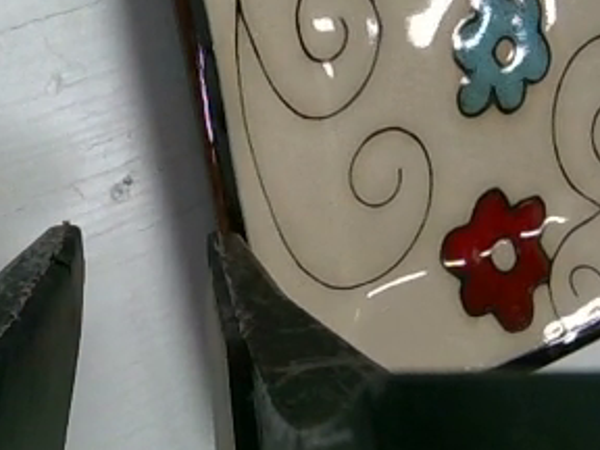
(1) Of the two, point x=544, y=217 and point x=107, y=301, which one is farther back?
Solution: Point x=544, y=217
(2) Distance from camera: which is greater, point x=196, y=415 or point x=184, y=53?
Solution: Point x=196, y=415
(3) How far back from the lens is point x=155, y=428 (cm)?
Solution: ~20.6 centimetres
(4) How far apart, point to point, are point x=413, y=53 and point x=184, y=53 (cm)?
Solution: ~6.5 centimetres
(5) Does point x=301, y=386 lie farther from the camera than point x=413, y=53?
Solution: No
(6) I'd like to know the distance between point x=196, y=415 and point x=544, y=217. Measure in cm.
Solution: ~11.8 centimetres
